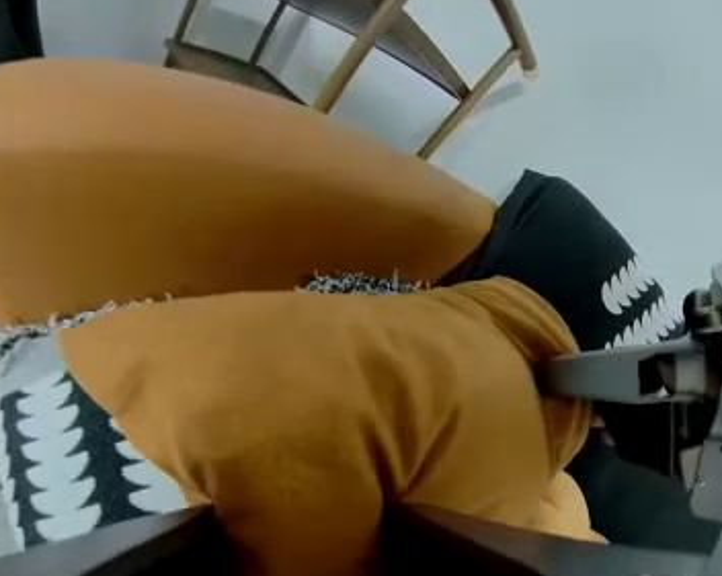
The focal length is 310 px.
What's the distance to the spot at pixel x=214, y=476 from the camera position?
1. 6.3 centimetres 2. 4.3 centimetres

1.

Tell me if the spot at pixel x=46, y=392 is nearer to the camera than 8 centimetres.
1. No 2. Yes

1.

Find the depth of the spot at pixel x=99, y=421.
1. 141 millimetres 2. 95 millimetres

1.

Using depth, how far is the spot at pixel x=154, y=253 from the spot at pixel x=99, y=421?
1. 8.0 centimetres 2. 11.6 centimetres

2.

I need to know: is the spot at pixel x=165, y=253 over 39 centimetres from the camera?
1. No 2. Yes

1.

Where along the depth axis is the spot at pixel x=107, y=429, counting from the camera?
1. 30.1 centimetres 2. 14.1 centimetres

2.

